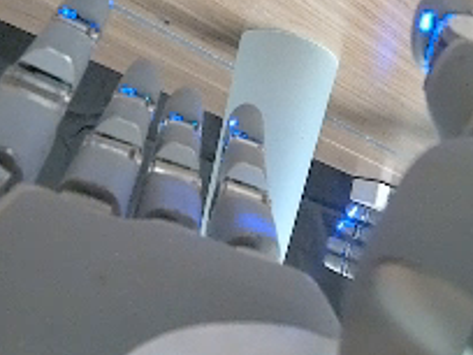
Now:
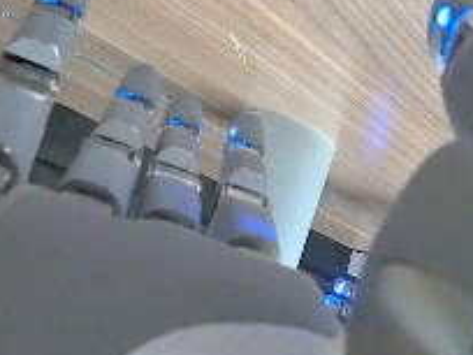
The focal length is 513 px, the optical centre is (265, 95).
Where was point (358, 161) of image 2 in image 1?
[363, 77]
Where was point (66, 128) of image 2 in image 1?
hidden
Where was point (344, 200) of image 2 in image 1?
[347, 123]
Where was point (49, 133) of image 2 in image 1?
hidden
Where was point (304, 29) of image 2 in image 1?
out of view
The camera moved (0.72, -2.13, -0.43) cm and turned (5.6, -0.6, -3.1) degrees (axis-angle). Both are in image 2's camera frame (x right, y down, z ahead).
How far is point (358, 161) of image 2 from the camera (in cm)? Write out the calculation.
Same point in image 1: (363, 77)
Lens distortion: small, but non-square pixels can throw off triangulation
Depth ≈ 46.4 cm
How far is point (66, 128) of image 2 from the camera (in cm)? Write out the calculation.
Same point in image 1: hidden, so can't triangulate
Depth ≈ 78.5 cm
